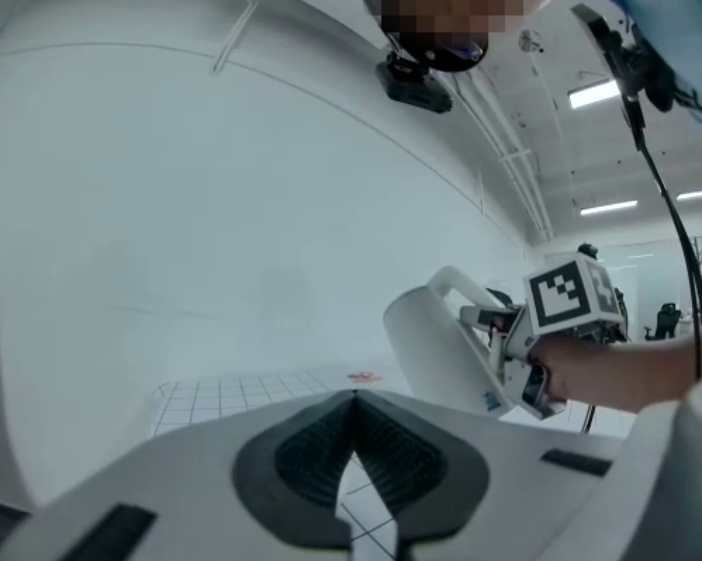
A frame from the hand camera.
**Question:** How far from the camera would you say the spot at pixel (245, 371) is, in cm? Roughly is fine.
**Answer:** 68

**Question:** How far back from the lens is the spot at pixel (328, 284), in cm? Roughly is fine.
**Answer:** 89

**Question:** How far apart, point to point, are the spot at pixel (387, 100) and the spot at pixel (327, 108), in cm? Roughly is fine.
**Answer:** 50

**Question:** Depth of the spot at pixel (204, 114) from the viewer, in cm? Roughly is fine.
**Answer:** 56

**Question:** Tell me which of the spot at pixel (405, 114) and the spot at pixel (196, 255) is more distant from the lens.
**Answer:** spot at pixel (405, 114)

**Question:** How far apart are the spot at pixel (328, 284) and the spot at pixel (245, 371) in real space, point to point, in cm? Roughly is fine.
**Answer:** 47

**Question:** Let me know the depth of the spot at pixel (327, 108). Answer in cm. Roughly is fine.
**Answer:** 85

